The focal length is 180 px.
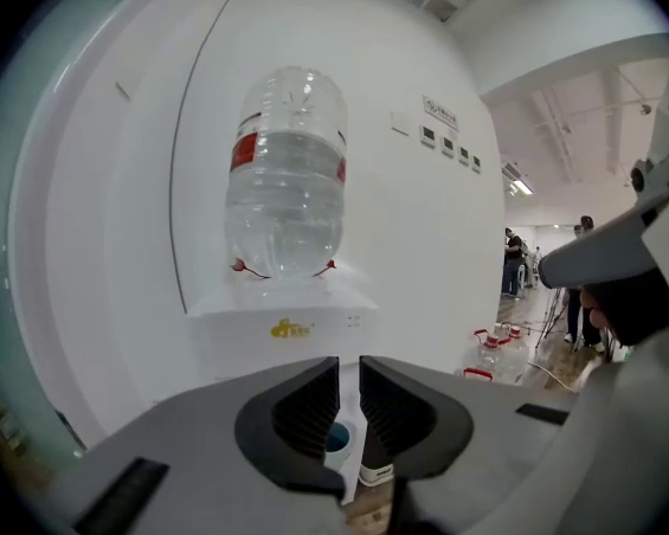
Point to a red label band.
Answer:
(245, 149)

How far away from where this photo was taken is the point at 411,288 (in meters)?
0.681

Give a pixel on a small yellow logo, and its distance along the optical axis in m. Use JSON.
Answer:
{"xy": [285, 329], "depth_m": 0.249}

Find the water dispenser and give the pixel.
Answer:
[236,347]

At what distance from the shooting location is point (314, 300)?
0.284 meters

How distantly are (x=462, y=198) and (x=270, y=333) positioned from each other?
1002 millimetres

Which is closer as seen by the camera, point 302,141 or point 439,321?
point 302,141

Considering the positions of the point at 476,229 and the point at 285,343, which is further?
the point at 476,229

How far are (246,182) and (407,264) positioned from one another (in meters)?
0.604

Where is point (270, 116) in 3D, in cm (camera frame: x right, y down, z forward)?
(-11.8, -26.6, 25.3)

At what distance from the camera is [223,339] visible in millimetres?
224

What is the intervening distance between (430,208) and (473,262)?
0.436 m

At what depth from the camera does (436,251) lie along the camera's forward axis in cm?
71.2

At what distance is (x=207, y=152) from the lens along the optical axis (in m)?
0.397

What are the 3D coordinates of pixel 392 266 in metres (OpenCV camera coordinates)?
(0.216, -0.002, 0.642)

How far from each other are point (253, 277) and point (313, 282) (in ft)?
0.378

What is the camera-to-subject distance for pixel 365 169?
57.2 cm

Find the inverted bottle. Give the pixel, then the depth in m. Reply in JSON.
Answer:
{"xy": [285, 218], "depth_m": 0.286}

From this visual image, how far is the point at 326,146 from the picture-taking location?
28.9 cm

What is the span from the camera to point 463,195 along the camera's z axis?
2.456 feet

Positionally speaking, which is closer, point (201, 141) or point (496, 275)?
point (201, 141)
